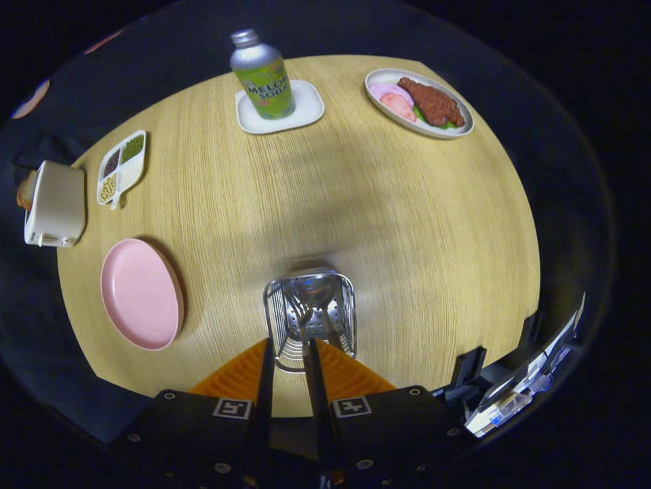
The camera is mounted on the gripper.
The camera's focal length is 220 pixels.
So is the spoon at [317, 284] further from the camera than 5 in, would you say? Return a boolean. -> true
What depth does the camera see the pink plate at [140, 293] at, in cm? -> I'd say 26.7 cm.
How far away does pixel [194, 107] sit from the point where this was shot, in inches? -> About 11.7 in.
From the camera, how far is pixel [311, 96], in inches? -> It's about 11.1 in away.
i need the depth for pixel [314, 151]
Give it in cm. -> Approximately 28.2 cm.
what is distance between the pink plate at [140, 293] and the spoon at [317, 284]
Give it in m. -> Just about 0.298 m.
